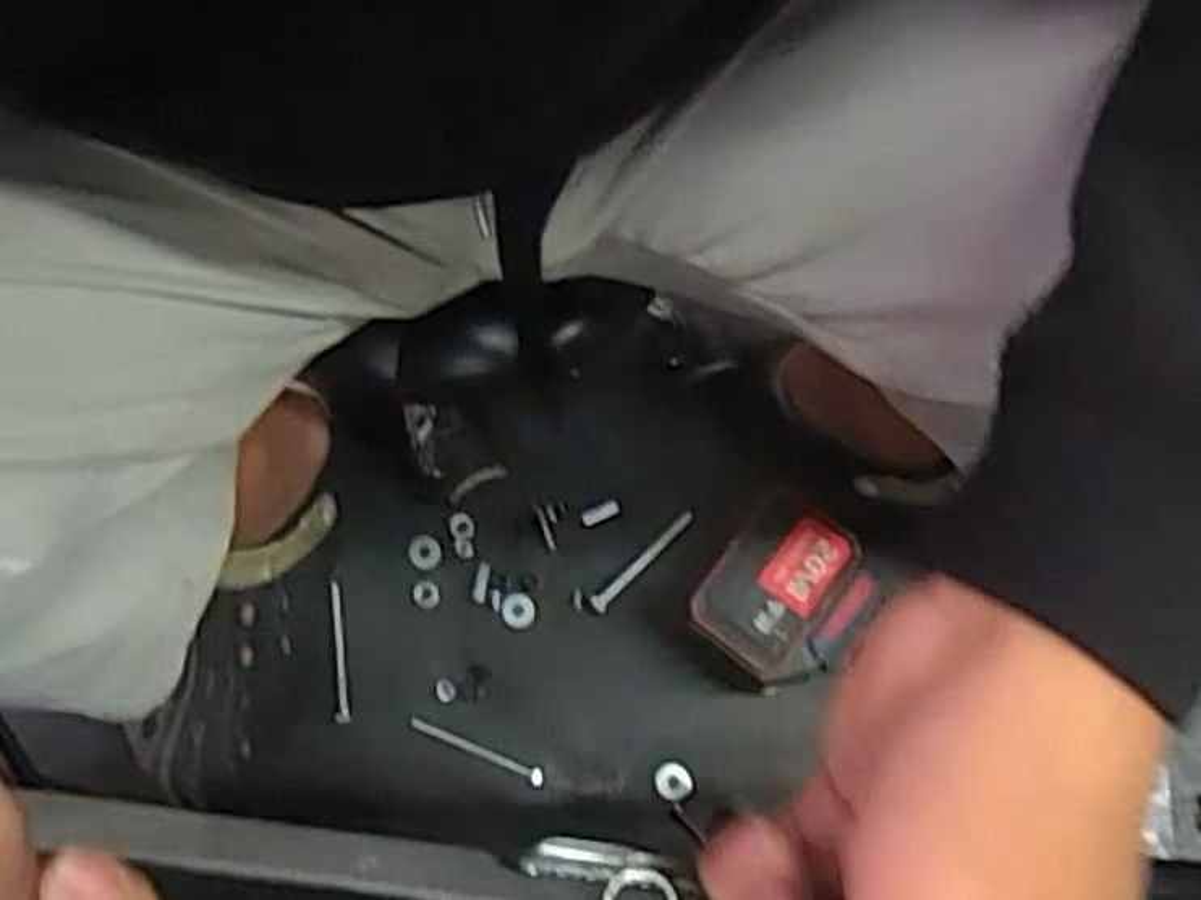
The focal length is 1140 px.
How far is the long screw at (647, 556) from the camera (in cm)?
79.9
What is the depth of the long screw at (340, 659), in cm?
78.8
